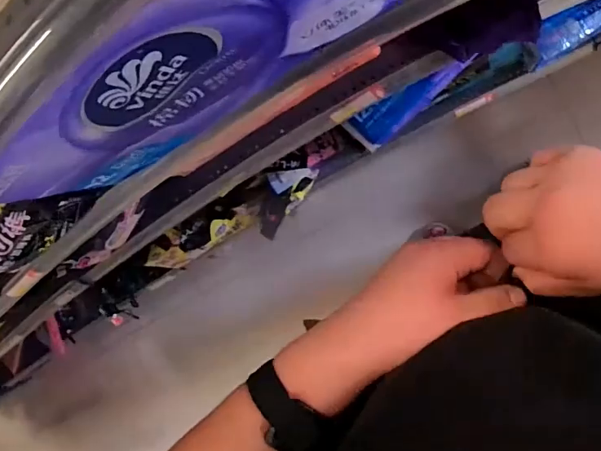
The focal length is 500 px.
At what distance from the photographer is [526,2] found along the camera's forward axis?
640 millimetres

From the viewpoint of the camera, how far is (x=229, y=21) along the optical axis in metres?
0.318

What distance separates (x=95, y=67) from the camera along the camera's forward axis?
277 mm

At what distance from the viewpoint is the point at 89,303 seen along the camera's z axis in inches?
58.43

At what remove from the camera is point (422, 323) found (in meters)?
0.287

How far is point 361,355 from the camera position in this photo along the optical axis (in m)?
0.291

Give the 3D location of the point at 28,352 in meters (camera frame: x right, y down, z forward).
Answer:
(-1.011, 0.435, 1.565)

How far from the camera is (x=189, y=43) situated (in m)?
0.320

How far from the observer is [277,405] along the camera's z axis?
0.965ft

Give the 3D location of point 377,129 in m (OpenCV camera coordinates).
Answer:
(0.127, -0.162, 0.827)

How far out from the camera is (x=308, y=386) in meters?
0.292
